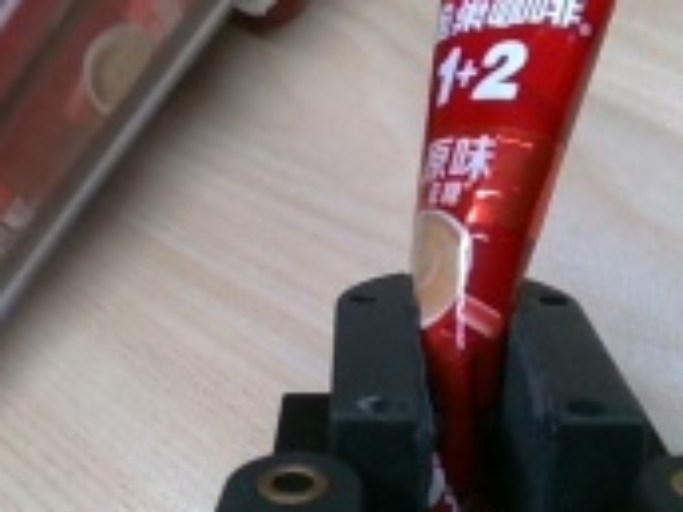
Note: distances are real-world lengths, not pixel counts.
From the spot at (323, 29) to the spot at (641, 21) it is 6 cm.
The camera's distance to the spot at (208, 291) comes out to 15 cm.
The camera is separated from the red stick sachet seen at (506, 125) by 9 cm.
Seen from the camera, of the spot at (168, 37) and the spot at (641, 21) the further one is the spot at (641, 21).
